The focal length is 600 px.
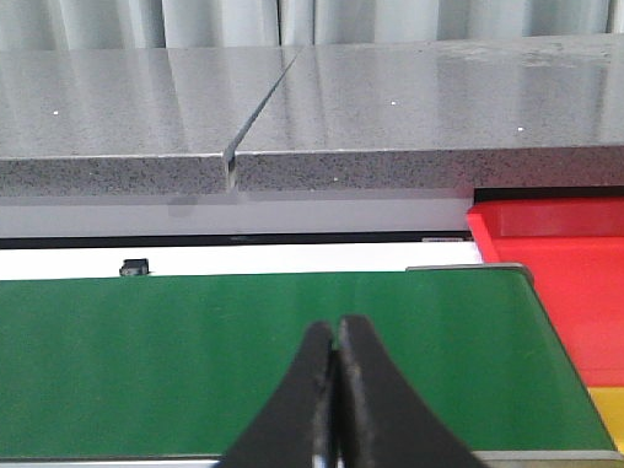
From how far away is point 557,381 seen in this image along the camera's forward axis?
289 mm

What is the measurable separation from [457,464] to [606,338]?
0.402m

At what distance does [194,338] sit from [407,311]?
12.0cm

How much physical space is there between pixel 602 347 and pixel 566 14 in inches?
33.75

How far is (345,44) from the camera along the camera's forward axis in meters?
1.063

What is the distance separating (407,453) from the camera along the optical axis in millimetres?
71

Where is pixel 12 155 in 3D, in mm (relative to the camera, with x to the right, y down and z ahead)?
(-271, -72, 560)

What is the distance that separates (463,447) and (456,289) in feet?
0.984

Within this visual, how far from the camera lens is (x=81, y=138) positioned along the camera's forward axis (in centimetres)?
60.1

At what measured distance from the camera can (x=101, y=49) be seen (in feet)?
3.732

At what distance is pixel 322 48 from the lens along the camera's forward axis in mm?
1042

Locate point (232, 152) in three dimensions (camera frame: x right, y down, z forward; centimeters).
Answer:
(-7.1, -7.3, 54.4)

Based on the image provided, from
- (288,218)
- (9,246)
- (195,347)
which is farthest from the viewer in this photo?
(9,246)

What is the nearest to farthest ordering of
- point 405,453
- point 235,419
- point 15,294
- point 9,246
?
1. point 405,453
2. point 235,419
3. point 15,294
4. point 9,246

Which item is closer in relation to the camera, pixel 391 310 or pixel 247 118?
pixel 391 310

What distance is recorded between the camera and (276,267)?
54.2 centimetres

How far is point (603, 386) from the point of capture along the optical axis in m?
0.338

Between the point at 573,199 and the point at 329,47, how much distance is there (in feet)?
2.012

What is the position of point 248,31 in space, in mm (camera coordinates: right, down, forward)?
(-116, -370, 1094)

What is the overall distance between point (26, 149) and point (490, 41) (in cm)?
76.0

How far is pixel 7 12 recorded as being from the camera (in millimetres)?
1147

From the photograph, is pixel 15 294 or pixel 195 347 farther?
pixel 15 294

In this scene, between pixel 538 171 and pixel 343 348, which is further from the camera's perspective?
pixel 538 171
